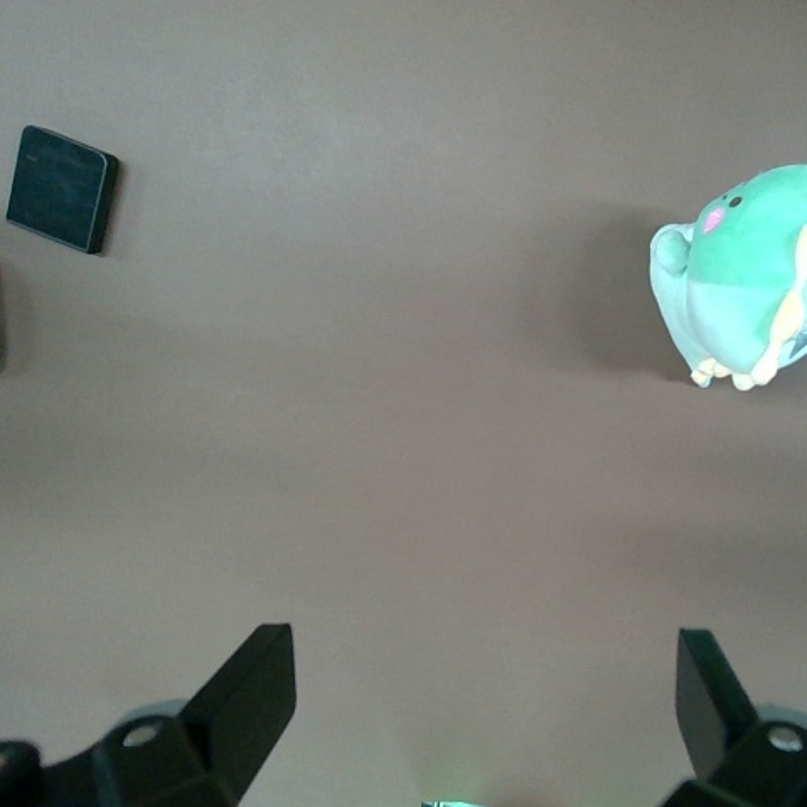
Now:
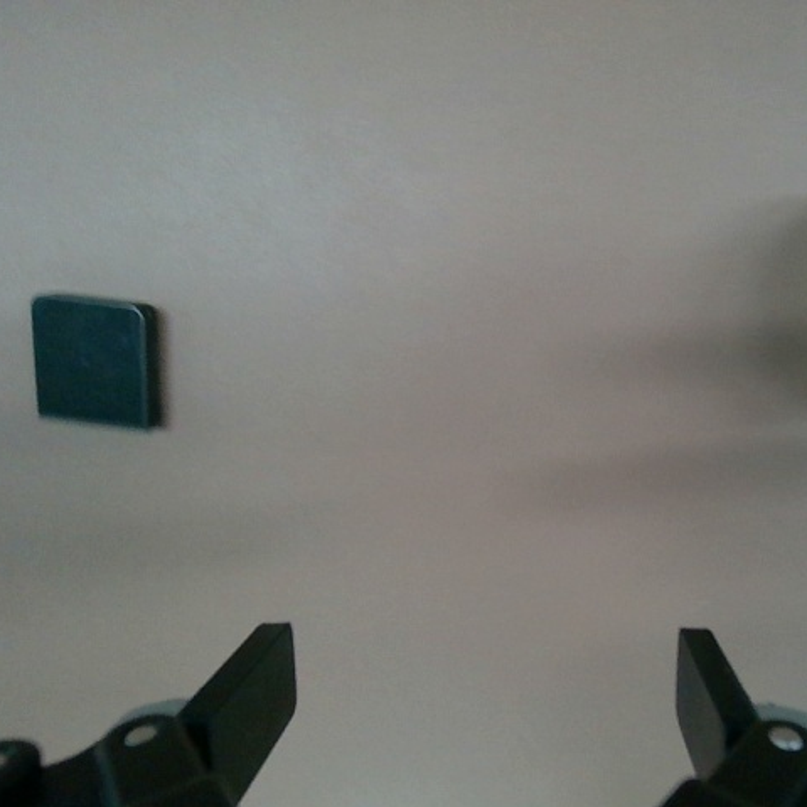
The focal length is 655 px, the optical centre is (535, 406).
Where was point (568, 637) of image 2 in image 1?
[378, 503]
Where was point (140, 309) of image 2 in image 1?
[107, 158]
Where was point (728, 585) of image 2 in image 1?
[509, 491]
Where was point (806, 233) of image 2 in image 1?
[618, 231]
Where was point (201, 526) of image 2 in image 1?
[112, 342]
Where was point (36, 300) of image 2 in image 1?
[27, 130]
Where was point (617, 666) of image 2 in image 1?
[411, 536]
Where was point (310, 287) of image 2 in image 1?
[243, 177]
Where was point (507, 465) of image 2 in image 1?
[360, 353]
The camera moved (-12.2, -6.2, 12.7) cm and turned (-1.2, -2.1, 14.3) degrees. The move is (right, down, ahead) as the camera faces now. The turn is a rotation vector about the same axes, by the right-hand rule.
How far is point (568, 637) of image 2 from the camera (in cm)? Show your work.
In image 1: (378, 503)
Lens distortion: small
Corrected for the turn = (378, 503) rotated by (1.2, 2.1, -14.3) degrees = (430, 521)
Shift in x = 430 − 568 = -138 px
Pixels from centre = 430 − 535 = -105 px
Depth = (focal length × move right − pixels from centre × move ahead) / shift = (655 × (-12.2) − (-105) × 12.7) / (-138) = (-7991 − (-1333.5)) / (-138) = -6657.5 / (-138) = 48.2 cm
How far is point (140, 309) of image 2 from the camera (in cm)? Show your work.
In image 1: (107, 158)
Lens distortion: small
Corrected for the turn = (107, 158) rotated by (1.2, 2.1, -14.3) degrees = (89, 257)
Shift in y = 257 − 309 = -52 px
Pixels from centre = 257 − 406 = -149 px
Depth = (focal length × move down − pixels from centre × move ahead) / shift = (655 × (-6.2) − (-149) × 12.7) / (-52) = (-4061 − (-1892.3)) / (-52) = -2168.7 / (-52) = 41.7 cm
